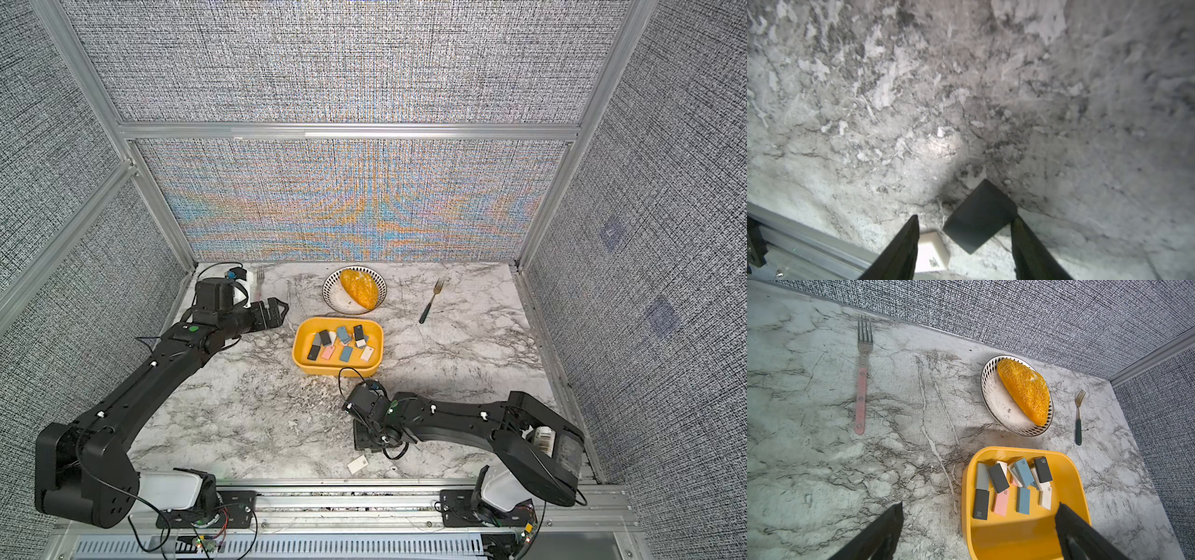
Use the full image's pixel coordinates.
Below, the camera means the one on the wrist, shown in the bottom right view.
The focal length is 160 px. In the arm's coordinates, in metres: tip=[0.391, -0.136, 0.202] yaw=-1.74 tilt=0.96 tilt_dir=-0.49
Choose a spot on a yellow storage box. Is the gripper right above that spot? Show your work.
Yellow storage box: at (1014, 534)
Where the gripper would land: (929, 503)
Offset right in the picture: about 0.155 m
Offset up in the picture: about -0.051 m
Picture right, in the arm's axes = (cos(yaw), sin(yaw)) = (cos(-1.74), sin(-1.74)) = (-0.168, -0.986)
Picture up, in the arm's axes = (-sin(yaw), cos(yaw)) = (0.986, -0.168)
Move = offset right * picture right + offset up * picture up = 0.155 * (-0.168, -0.986) + (-0.051) * (0.986, -0.168) = (-0.076, -0.144) m
Goal = tip + move = (0.391, -0.136) + (-0.076, -0.144) = (0.315, -0.280) m
Distance to move = sqrt((-0.076)^2 + (-0.144)^2) = 0.163 m
Lined up (within 0.02 m)? 0.163 >= 0.02, so no
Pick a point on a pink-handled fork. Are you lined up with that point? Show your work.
Pink-handled fork: at (860, 396)
Where the gripper would land: (929, 503)
Offset right in the picture: about -0.130 m
Offset up in the picture: about 0.153 m
Picture right, in the arm's axes = (cos(yaw), sin(yaw)) = (cos(-1.74), sin(-1.74)) = (-0.168, -0.986)
Picture up, in the arm's axes = (-sin(yaw), cos(yaw)) = (0.986, -0.168)
Move = offset right * picture right + offset up * picture up = -0.130 * (-0.168, -0.986) + 0.153 * (0.986, -0.168) = (0.173, 0.102) m
Goal = tip + move = (0.391, -0.136) + (0.173, 0.102) = (0.564, -0.034) m
Distance to move = sqrt(0.173^2 + 0.102^2) = 0.201 m
Lined up (within 0.02 m)? 0.201 >= 0.02, so no
